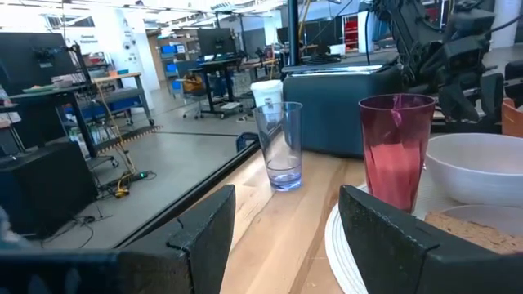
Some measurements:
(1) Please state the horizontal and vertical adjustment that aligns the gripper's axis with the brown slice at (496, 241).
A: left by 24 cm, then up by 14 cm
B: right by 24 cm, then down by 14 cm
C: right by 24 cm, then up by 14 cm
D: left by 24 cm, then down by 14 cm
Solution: B
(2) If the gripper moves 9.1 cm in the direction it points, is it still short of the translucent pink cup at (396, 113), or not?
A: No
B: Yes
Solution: B
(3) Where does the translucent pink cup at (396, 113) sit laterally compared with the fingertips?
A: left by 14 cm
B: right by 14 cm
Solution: B
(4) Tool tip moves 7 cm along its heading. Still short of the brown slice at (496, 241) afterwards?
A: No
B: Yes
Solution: B
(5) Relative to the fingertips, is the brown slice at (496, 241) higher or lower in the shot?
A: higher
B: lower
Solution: B
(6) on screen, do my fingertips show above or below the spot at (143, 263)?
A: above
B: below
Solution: A
